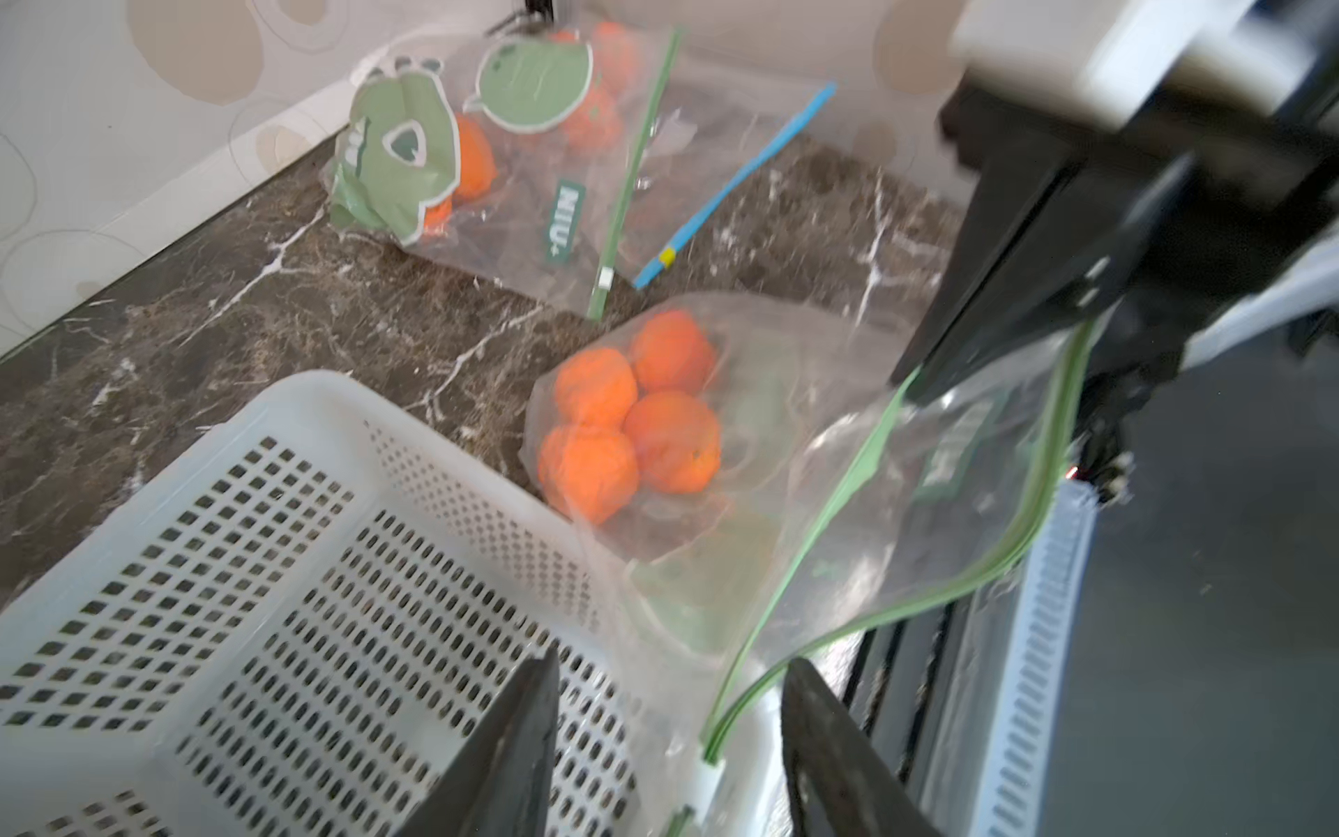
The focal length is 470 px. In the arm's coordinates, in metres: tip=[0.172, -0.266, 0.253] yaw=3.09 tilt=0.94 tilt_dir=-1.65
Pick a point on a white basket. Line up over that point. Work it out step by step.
White basket: pixel (258, 660)
Spot straight below the gripper: (648, 673)
Error right in the picture ≈ -0.256 m
Error up in the picture ≈ 0.007 m
Picture right, in the arm's axes = (cos(yaw), sin(yaw)) = (cos(3.09), sin(3.09)) = (-0.999, 0.052)
Picture up, in the arm's axes = (-sin(yaw), cos(yaw)) = (-0.052, -0.999)
Move = error right × picture right + error up × picture up = -0.256 × (-0.999, 0.052) + 0.007 × (-0.052, -0.999) = (0.255, -0.020) m
Goal = tip + move = (0.172, -0.266) + (0.255, -0.020) = (0.427, -0.286) m
Length of the move = √(0.255² + (-0.020)²) = 0.256 m
Lined up before the move (within 0.02 m)? 0.256 ≥ 0.02, so no
